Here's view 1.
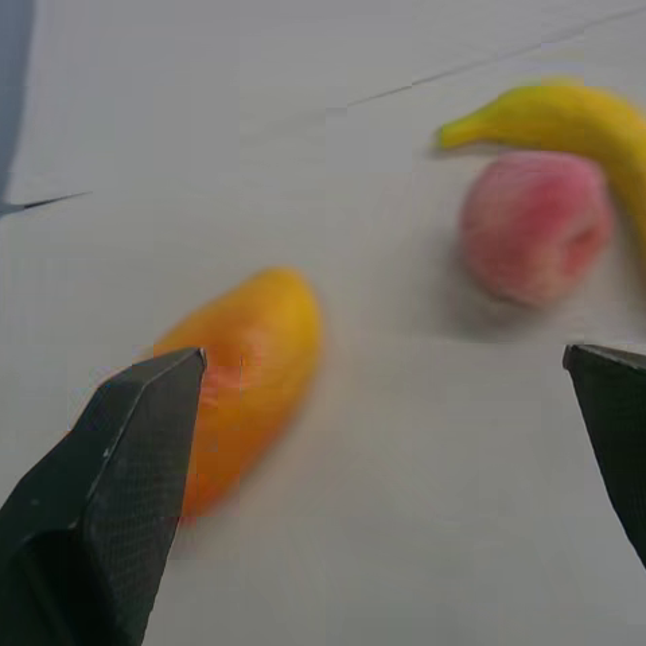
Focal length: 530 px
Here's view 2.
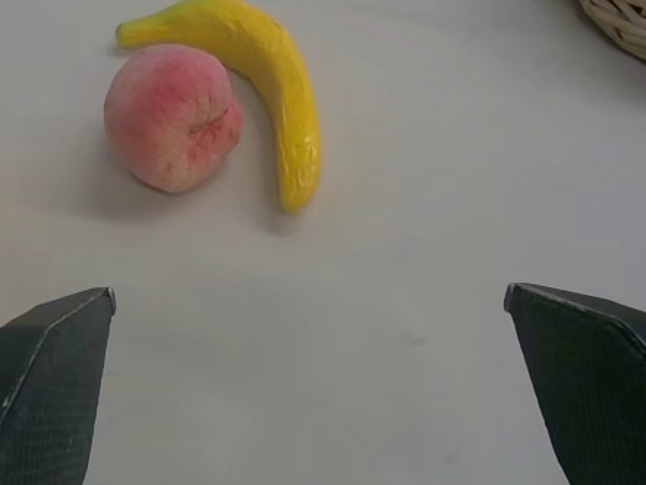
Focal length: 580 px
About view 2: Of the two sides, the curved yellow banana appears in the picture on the left.
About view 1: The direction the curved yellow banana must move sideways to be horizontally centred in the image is left.
